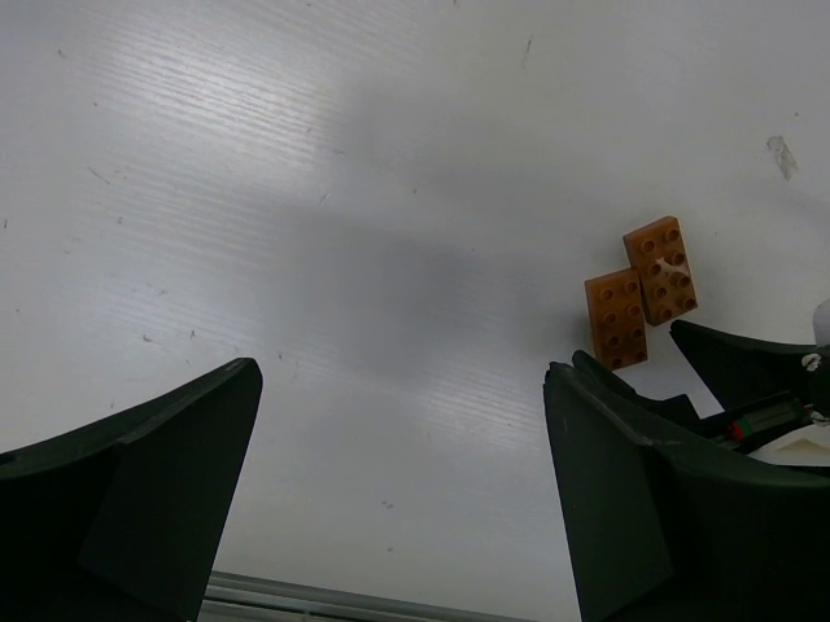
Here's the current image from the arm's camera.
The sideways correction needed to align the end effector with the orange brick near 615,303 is 13 cm right.
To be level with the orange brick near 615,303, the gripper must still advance 12 cm.
